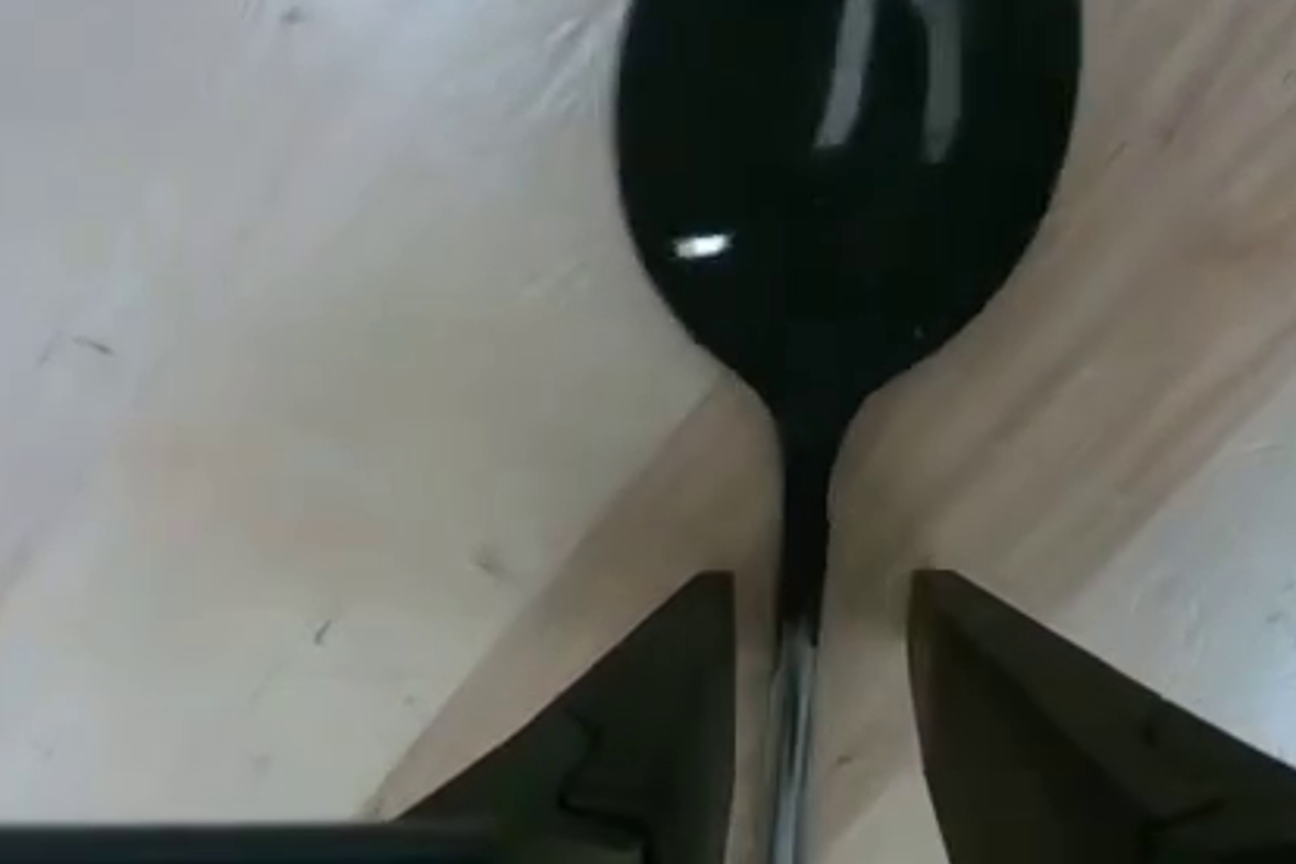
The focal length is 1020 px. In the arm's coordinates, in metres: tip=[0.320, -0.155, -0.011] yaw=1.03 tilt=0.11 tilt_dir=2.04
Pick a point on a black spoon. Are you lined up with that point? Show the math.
Black spoon: at (849, 39)
Going straight down, the gripper lands at: (835, 616)
Gap right in the image ~ -0.001 m
Gap up in the image ~ 0.059 m
Image right, in the arm's axes = (cos(yaw), sin(yaw)) = (cos(1.03), sin(1.03)) = (0.515, 0.857)
Image up, in the arm's axes = (-sin(yaw), cos(yaw)) = (-0.857, 0.515)
Move = gap right * image right + gap up * image up = -0.001 * (0.515, 0.857) + 0.059 * (-0.857, 0.515) = (-0.051, 0.030) m
Target = tip + move = (0.320, -0.155) + (-0.051, 0.030) = (0.269, -0.125) m
Distance to move = sqrt((-0.051)**2 + 0.030**2) = 0.059 m
Lined up (within 0.02 m)? 0.059 >= 0.02, so no
